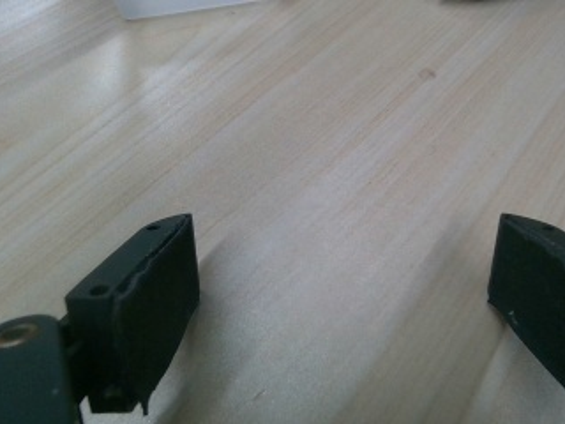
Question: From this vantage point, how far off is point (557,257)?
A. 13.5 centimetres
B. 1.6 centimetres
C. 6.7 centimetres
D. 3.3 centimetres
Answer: C.

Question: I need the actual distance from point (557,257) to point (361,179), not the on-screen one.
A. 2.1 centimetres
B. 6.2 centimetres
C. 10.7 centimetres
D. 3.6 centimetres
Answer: B.

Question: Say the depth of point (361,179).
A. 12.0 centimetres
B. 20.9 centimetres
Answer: A.

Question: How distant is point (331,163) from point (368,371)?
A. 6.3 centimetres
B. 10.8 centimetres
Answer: A.

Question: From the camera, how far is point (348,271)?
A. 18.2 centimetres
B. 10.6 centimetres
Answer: B.

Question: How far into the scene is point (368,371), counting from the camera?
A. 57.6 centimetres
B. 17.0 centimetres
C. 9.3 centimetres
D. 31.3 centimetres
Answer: C.

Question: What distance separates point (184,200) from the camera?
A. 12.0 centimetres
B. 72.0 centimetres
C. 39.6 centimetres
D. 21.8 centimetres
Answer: A.

